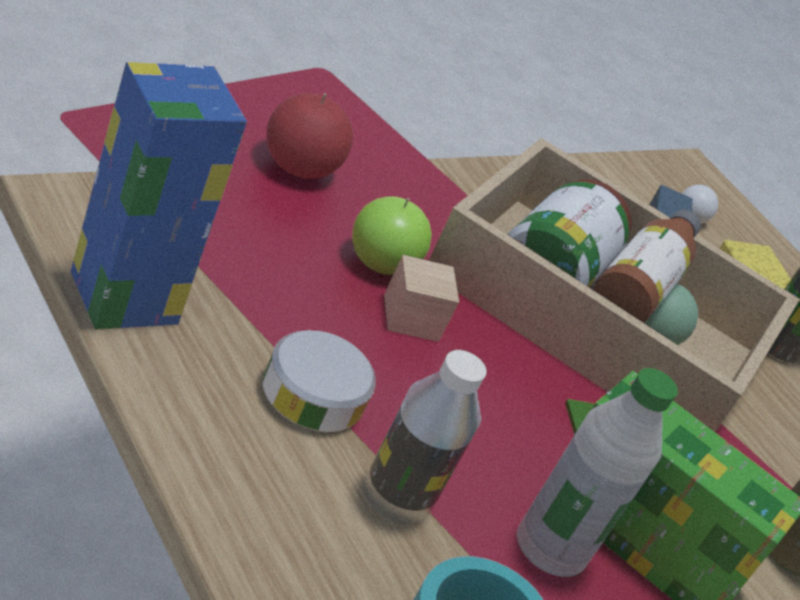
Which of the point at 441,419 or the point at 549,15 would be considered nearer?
the point at 441,419

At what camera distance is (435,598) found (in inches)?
35.55

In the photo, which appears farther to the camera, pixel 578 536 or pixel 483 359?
pixel 483 359

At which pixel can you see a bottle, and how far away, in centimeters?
(597, 477), 96.4 centimeters

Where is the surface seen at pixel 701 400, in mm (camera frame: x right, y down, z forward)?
(262, 87, 1177)

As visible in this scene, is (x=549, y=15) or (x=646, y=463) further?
(x=549, y=15)

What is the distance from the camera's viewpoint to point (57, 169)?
223.5 centimetres

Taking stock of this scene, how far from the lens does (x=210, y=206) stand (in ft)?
3.318

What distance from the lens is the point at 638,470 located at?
95.6 centimetres

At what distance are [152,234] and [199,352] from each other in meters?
0.115

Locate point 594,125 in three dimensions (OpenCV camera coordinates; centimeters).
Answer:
(43.4, -38.9, 302.5)

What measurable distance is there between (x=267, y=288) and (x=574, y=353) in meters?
0.283

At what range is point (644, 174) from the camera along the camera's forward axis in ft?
5.102

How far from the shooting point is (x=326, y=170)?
1.280 m

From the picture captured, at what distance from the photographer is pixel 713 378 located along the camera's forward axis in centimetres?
116.2

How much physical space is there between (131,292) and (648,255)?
18.18 inches

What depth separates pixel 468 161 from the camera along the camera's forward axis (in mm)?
1439

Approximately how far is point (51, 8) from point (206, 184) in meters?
1.755

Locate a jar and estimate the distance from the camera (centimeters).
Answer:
(578,229), 123.3 centimeters
